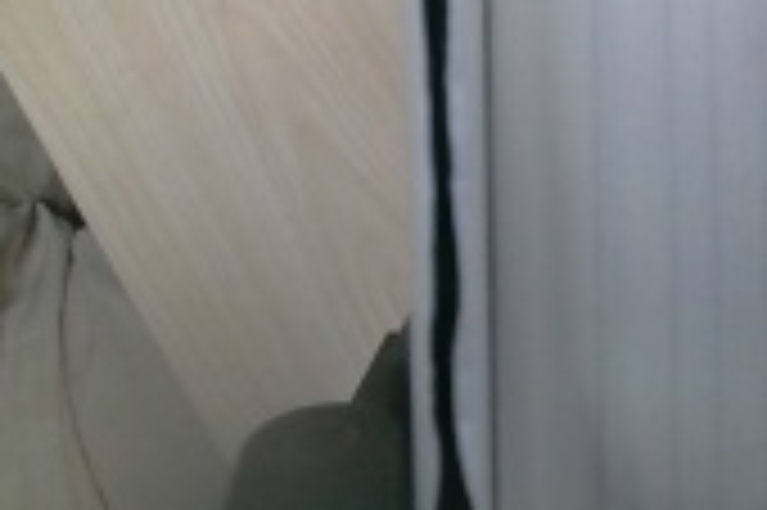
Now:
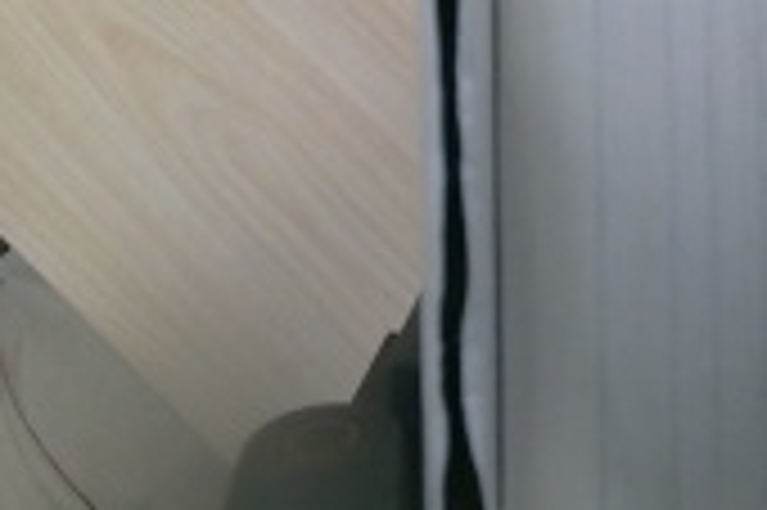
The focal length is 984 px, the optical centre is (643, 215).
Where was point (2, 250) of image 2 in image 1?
[75, 225]
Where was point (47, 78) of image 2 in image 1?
[215, 143]
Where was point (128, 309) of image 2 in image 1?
[237, 397]
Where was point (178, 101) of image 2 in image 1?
[345, 206]
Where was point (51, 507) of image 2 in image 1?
out of view
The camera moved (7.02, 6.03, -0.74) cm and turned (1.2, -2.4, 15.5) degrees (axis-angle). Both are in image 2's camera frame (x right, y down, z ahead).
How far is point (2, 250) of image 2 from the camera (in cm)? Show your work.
In image 1: (75, 225)
Lens distortion: small
Without the rotation = (75, 225) rotated by (-1.2, 2.4, -15.5) degrees = (153, 388)
Disparity in x = 153 − 2 = 151 px
Pixels from centre = 153 − 643 = -490 px
Depth = (focal length × move right − pixels from centre × move ahead) ÷ disparity = (984 × 7.02 − (-490) × (-0.74)) ÷ 151 = (6907.68 − 362.6) ÷ 151 = 6545.08 ÷ 151 = 43.3 cm
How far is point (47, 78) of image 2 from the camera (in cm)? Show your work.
In image 1: (215, 143)
Lens distortion: small
Without the rotation = (215, 143) rotated by (-1.2, 2.4, -15.5) degrees = (262, 274)
Disparity in x = 262 − 47 = 215 px
Pixels from centre = 262 − 643 = -381 px
Depth = (focal length × move right − pixels from centre × move ahead) ÷ disparity = (984 × 7.02 − (-381) × (-0.74)) ÷ 215 = (6907.68 − 281.94) ÷ 215 = 6625.74 ÷ 215 = 30.8 cm
